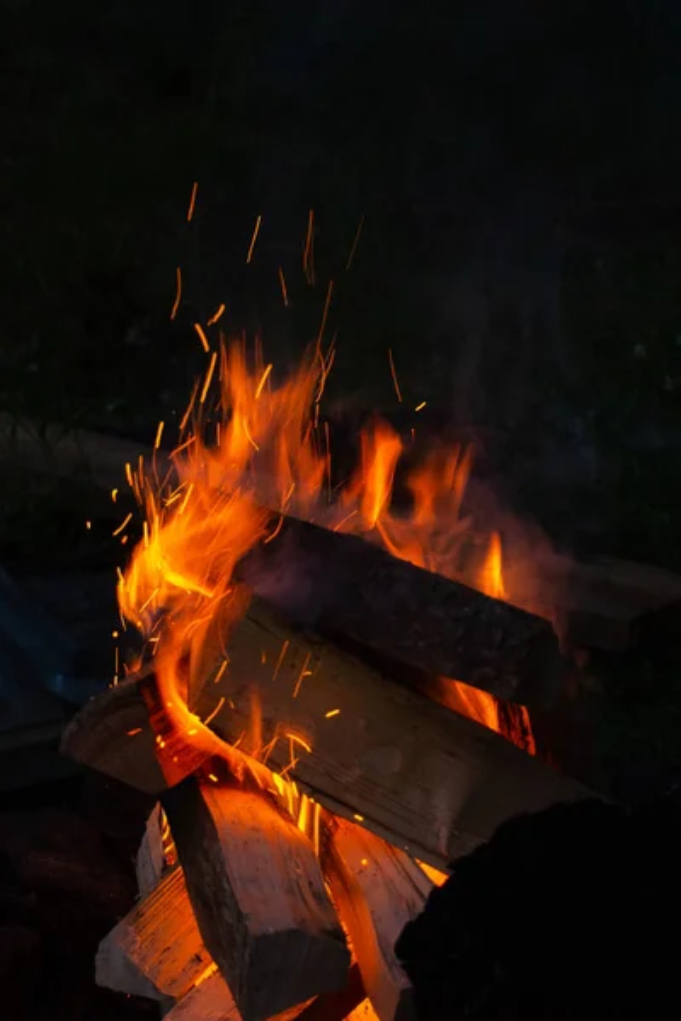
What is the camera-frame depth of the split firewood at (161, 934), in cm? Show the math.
Edge pixels: (185, 887), (96, 982)
Real size across the line of sight ~ 11.6 cm
Apparent size = sqrt((185 - 96)**2 + (982 - 887)**2) = 130 px
Focal length ~ 2810 px
Depth = focal length * real size / apparent size = 2810 * 11.6 / 130 = 250.7 cm
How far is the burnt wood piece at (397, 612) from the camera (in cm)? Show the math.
Edge pixels: (246, 554), (558, 686)
Real size across the line of sight ~ 27.3 cm
Apparent size = sqrt((558 - 246)**2 + (686 - 554)**2) = 339 px
Depth = focal length * real size / apparent size = 2810 * 27.3 / 339 = 226.3 cm
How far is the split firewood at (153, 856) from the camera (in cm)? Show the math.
Edge pixels: (164, 811), (138, 897)
Real size across the line of sight ~ 8.6 cm
Apparent size = sqrt((164 - 138)**2 + (897 - 811)**2) = 90 px
Depth = focal length * real size / apparent size = 2810 * 8.6 / 90 = 268.5 cm
